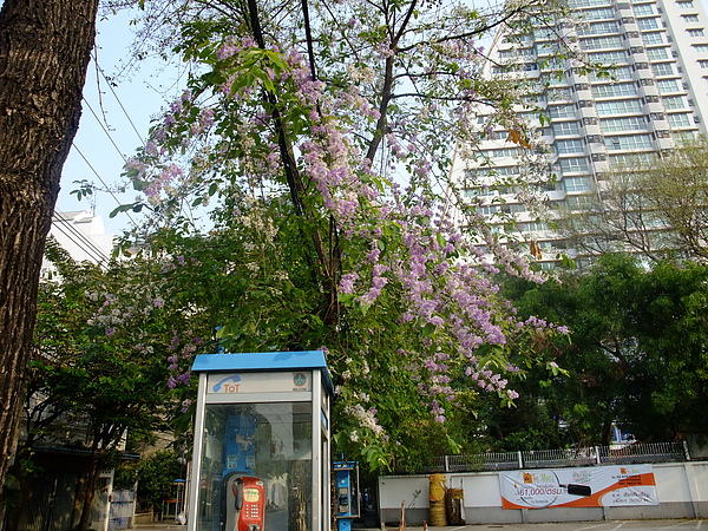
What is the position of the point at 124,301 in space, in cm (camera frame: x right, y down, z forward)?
(-244, 38, 612)

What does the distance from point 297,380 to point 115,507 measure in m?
23.8

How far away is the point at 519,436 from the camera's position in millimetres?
23625

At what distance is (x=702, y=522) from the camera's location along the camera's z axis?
52.5 ft

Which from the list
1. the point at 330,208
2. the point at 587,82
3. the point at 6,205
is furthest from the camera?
the point at 587,82

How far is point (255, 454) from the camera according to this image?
5.71 metres

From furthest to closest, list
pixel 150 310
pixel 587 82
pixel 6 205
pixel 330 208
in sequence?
1. pixel 587 82
2. pixel 150 310
3. pixel 330 208
4. pixel 6 205

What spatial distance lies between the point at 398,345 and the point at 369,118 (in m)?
2.73

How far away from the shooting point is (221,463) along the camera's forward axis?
18.1 ft

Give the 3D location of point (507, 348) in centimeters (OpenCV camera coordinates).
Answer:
(153, 82, 571)

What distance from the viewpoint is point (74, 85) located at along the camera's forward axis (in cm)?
248

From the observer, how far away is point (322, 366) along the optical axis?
4848 mm

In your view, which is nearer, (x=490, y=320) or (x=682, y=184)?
(x=490, y=320)

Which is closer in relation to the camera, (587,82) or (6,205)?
(6,205)

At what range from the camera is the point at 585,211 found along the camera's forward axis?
88.4 feet

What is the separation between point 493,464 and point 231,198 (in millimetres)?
16396

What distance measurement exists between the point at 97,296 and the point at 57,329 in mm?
7314

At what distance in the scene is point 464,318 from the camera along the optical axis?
5.95 metres

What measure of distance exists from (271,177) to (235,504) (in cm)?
339

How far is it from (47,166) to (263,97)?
388 centimetres

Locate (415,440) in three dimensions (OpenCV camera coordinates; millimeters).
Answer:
(1908, 5396, 17750)

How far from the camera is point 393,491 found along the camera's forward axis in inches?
832

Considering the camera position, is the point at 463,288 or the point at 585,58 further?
the point at 585,58
